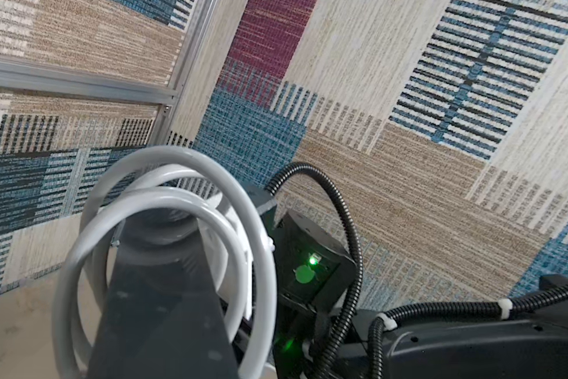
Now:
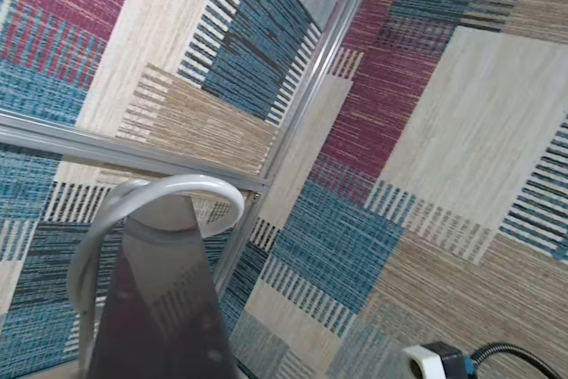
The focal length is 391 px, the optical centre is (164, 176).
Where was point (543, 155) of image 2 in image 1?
[429, 42]
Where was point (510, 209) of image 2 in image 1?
[398, 98]
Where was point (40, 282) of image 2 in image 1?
out of view
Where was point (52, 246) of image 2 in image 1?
out of view
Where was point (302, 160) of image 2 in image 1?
[211, 66]
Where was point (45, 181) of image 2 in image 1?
out of view
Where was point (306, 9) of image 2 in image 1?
out of view
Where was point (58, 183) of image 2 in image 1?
out of view
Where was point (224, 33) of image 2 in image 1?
out of view
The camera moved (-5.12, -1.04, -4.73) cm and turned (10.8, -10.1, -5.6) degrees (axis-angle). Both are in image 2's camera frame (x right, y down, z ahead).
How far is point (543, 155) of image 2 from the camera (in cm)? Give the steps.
Match in image 1: (429, 42)
Lens distortion: small, but non-square pixels can throw off triangulation
Depth: about 63.5 cm
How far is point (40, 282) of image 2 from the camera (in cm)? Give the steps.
Match in image 1: out of view, so can't triangulate
Depth: about 58.0 cm
